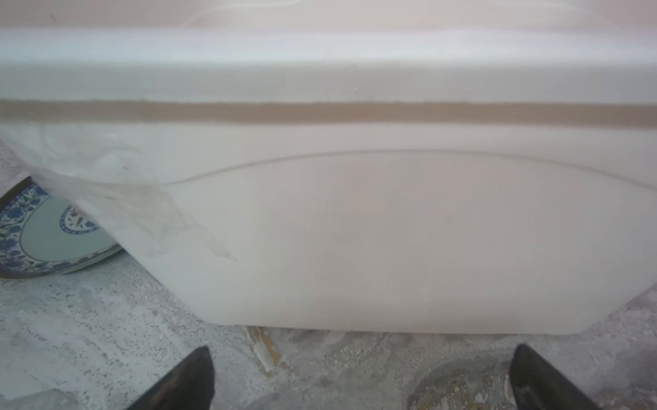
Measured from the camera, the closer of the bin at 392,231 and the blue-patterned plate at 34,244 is the bin.
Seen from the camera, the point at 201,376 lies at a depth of 0.093 m.
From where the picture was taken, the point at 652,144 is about 0.068 m away.
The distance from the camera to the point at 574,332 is 0.173 m.
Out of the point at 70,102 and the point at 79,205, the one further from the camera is the point at 79,205.
